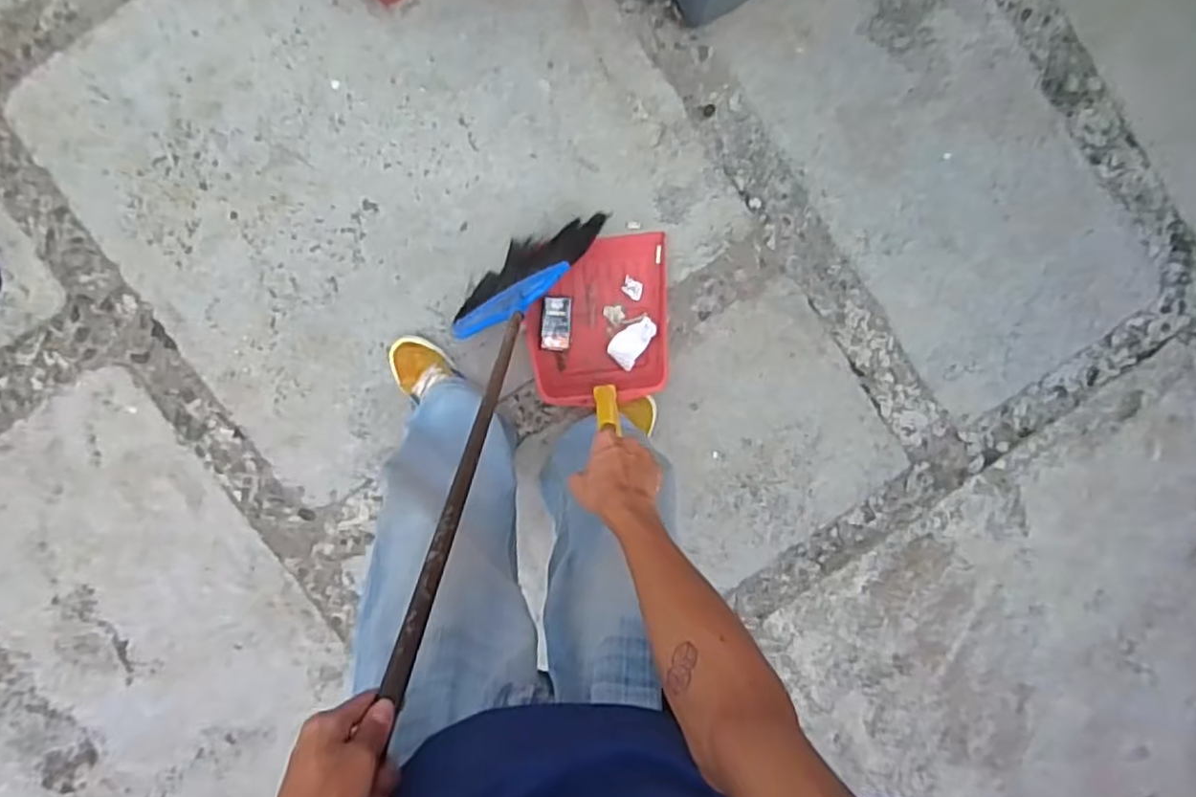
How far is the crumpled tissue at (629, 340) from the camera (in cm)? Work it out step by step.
Endpoints: (648, 316), (615, 363)
Physical span ≈ 10.5 cm
Apparent span = √((648 - 615)² + (363 - 316)²) = 57 px
Focal length ≈ 690 px
Distance from the camera = focal length · physical span / apparent span = 690 · 10.5 / 57 = 127.1 cm
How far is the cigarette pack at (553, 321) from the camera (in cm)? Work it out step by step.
Endpoints: (557, 296), (555, 353)
Physical span ≈ 10.2 cm
Apparent span = √((557 - 555)² + (353 - 296)²) = 57 px
Distance from the camera = focal length · physical span / apparent span = 690 · 10.2 / 57 = 123.5 cm
